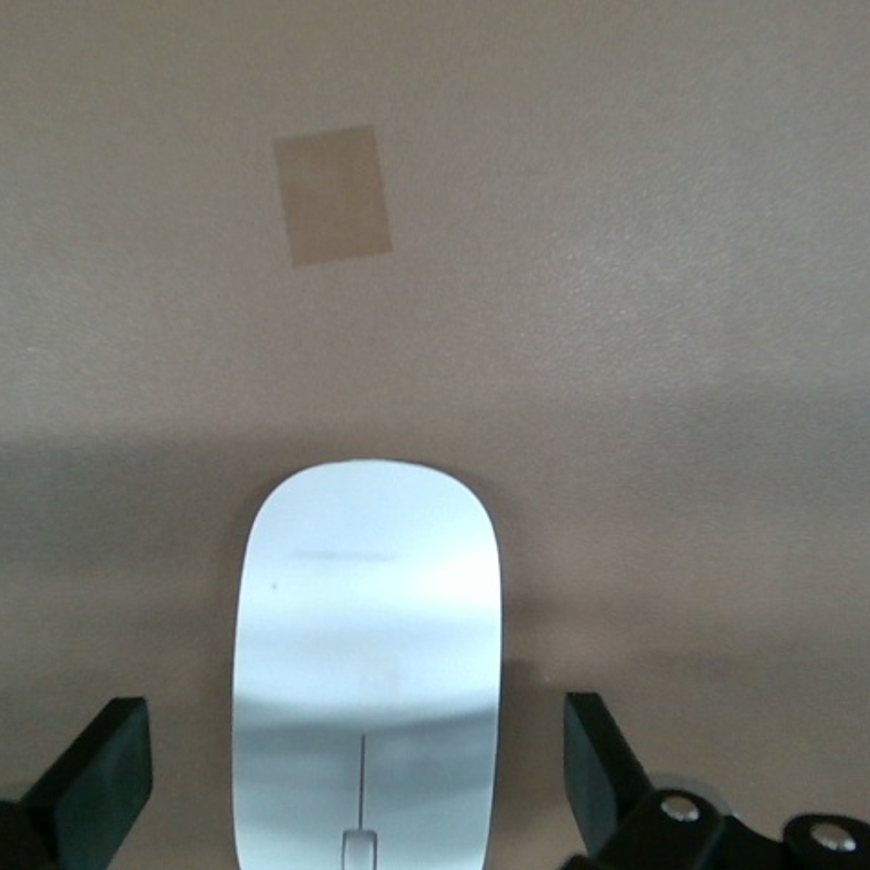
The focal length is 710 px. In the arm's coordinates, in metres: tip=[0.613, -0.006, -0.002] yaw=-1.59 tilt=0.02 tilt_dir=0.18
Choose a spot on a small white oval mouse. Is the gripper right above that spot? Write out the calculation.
Small white oval mouse: pixel (368, 602)
Going straight down, the gripper lands at: (360, 708)
Error right in the image ≈ 0.003 m
Error up in the image ≈ 0.028 m
Image right, in the arm's axes = (cos(yaw), sin(yaw)) = (cos(-1.59), sin(-1.59)) = (-0.019, -1.000)
Image up, in the arm's axes = (-sin(yaw), cos(yaw)) = (1.000, -0.019)
Move = error right · image right + error up · image up = 0.003 · (-0.019, -1.000) + 0.028 · (1.000, -0.019) = (0.028, -0.004) m
Target = tip + move = (0.613, -0.006) + (0.028, -0.004) = (0.641, -0.010) m
Distance to move = √(0.028² + (-0.004)²) = 0.028 m
Lined up (within 0.02 m)? 0.028 ≥ 0.02, so no
